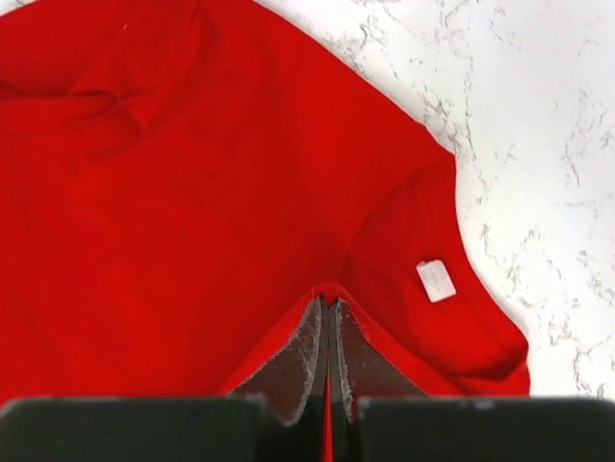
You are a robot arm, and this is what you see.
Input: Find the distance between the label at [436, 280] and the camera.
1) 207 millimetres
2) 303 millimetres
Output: 2) 303 millimetres
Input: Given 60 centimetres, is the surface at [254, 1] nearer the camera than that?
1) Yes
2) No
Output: 1) Yes
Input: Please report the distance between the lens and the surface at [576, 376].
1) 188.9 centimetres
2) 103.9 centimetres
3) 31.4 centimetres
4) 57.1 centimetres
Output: 3) 31.4 centimetres
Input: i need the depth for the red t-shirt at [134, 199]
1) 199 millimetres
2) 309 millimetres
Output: 2) 309 millimetres
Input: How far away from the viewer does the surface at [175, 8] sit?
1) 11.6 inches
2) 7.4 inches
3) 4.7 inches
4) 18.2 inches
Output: 1) 11.6 inches
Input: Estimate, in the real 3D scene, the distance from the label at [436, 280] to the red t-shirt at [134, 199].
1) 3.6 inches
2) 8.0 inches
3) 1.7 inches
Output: 2) 8.0 inches
